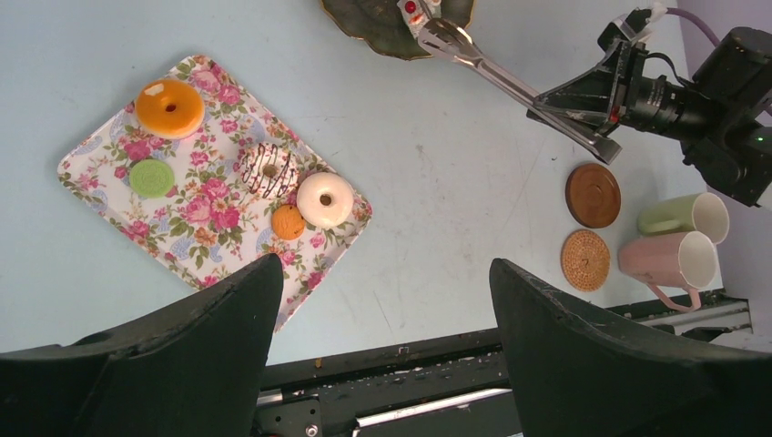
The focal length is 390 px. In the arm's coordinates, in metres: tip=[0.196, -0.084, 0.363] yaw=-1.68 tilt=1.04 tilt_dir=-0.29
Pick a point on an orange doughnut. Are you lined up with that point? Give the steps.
Orange doughnut: at (169, 102)
Where the gripper would land if lowered vertically: (298, 268)
Error right in the image ≈ -0.149 m
Error up in the image ≈ 0.182 m
Image right, in the arm's axes = (cos(yaw), sin(yaw)) = (cos(-1.68), sin(-1.68)) = (-0.109, -0.994)
Image up, in the arm's axes = (-sin(yaw), cos(yaw)) = (0.994, -0.109)
Move = error right × image right + error up × image up = -0.149 × (-0.109, -0.994) + 0.182 × (0.994, -0.109) = (0.197, 0.128) m
Goal = tip + move = (0.196, -0.084) + (0.197, 0.128) = (0.393, 0.044) m
Distance to move = √(0.197² + 0.128²) = 0.235 m
Lined up (within 0.02 m)? 0.235 ≥ 0.02, so no
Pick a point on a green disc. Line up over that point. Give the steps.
Green disc: at (151, 175)
Where the gripper would land if lowered vertically: (298, 268)
Error right in the image ≈ -0.167 m
Error up in the image ≈ 0.104 m
Image right, in the arm's axes = (cos(yaw), sin(yaw)) = (cos(-1.68), sin(-1.68)) = (-0.109, -0.994)
Image up, in the arm's axes = (-sin(yaw), cos(yaw)) = (0.994, -0.109)
Move = error right × image right + error up × image up = -0.167 × (-0.109, -0.994) + 0.104 × (0.994, -0.109) = (0.122, 0.155) m
Goal = tip + move = (0.196, -0.084) + (0.122, 0.155) = (0.318, 0.071) m
Distance to move = √(0.122² + 0.155²) = 0.197 m
Lined up to begin with (within 0.02 m)? 0.197 ≥ 0.02, so no
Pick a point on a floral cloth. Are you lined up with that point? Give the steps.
Floral cloth: at (199, 228)
Where the gripper would land if lowered vertically: (298, 268)
Error right in the image ≈ -0.115 m
Error up in the image ≈ 0.047 m
Image right, in the arm's axes = (cos(yaw), sin(yaw)) = (cos(-1.68), sin(-1.68)) = (-0.109, -0.994)
Image up, in the arm's axes = (-sin(yaw), cos(yaw)) = (0.994, -0.109)
Move = error right × image right + error up × image up = -0.115 × (-0.109, -0.994) + 0.047 × (0.994, -0.109) = (0.059, 0.109) m
Goal = tip + move = (0.196, -0.084) + (0.059, 0.109) = (0.255, 0.025) m
Distance to move = √(0.059² + 0.109²) = 0.124 m
Lined up (within 0.02 m)? 0.124 ≥ 0.02, so no
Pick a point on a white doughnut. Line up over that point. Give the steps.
White doughnut: at (325, 193)
Where the gripper would land if lowered vertically: (298, 268)
Error right in the image ≈ 0.028 m
Error up in the image ≈ 0.092 m
Image right, in the arm's axes = (cos(yaw), sin(yaw)) = (cos(-1.68), sin(-1.68)) = (-0.109, -0.994)
Image up, in the arm's axes = (-sin(yaw), cos(yaw)) = (0.994, -0.109)
Move = error right × image right + error up × image up = 0.028 × (-0.109, -0.994) + 0.092 × (0.994, -0.109) = (0.088, -0.038) m
Goal = tip + move = (0.196, -0.084) + (0.088, -0.038) = (0.284, -0.122) m
Distance to move = √(0.088² + (-0.038)²) = 0.096 m
Lined up to begin with (within 0.02 m)? 0.096 ≥ 0.02, so no
